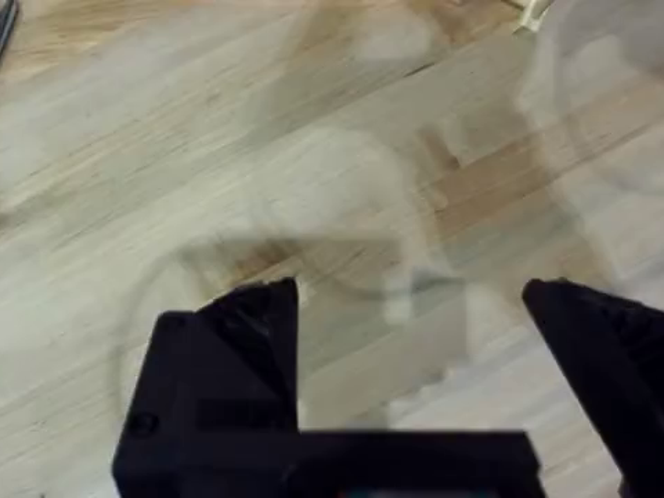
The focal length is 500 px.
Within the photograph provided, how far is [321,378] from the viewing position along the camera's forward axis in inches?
15.72

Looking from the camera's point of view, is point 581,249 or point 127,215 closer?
point 127,215

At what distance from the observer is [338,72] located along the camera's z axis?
425 mm

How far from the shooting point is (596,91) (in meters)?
0.449

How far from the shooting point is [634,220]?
44.2 centimetres

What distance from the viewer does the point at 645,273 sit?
17.28 inches

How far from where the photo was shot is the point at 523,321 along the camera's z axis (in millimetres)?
423

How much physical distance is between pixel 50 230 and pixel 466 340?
346mm

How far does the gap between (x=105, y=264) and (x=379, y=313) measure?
0.222m

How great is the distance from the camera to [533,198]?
43.4 cm

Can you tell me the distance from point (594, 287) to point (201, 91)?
1.190 feet

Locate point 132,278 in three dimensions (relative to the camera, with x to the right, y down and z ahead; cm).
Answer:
(-15.9, 2.4, 39.0)

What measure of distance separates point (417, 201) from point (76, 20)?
319mm

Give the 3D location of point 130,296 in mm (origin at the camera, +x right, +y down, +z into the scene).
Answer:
(-160, 38, 389)

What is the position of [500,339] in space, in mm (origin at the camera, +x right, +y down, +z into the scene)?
(136, 74, 419)

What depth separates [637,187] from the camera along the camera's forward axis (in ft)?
1.461

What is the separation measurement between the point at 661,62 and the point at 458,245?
0.799ft

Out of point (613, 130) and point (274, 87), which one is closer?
point (274, 87)

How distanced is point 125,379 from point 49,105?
0.753 feet

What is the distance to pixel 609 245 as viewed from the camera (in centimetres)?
43.7

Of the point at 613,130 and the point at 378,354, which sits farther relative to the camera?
the point at 613,130
